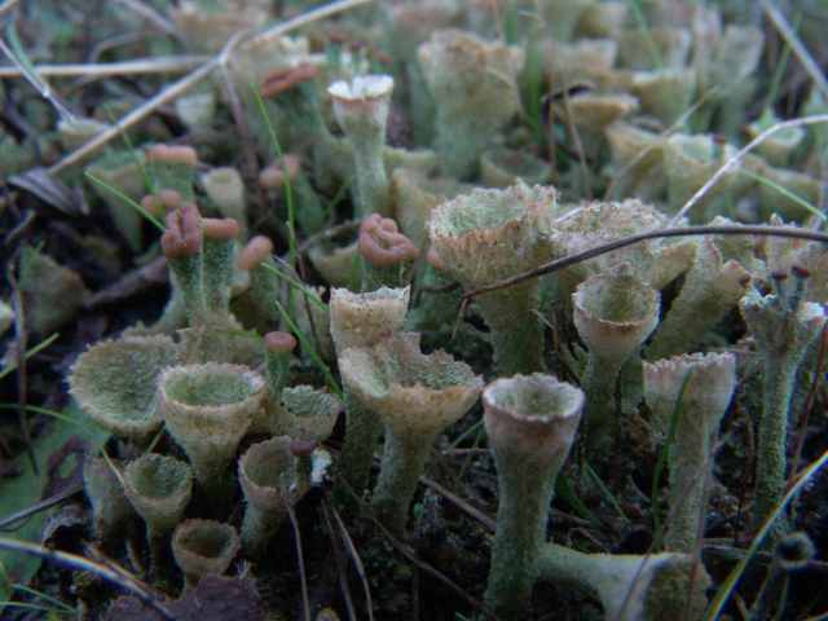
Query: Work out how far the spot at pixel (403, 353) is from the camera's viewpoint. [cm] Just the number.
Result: 7.6
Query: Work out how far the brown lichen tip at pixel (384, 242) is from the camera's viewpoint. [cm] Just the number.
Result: 8.3
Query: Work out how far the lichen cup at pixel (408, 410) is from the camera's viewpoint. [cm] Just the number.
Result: 7.1
